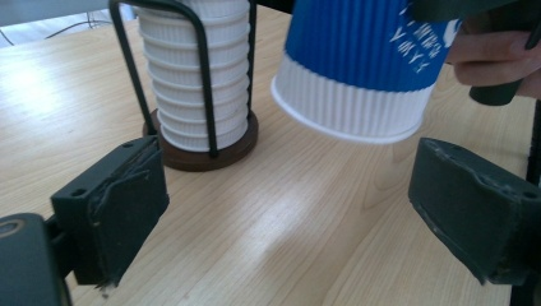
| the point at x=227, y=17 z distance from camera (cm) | 17.4 |
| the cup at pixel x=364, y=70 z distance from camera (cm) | 10.1 |
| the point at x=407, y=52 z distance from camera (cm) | 9.7 |
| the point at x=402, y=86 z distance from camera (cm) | 10.4 |
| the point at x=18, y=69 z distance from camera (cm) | 33.2 |
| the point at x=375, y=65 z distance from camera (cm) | 10.0 |
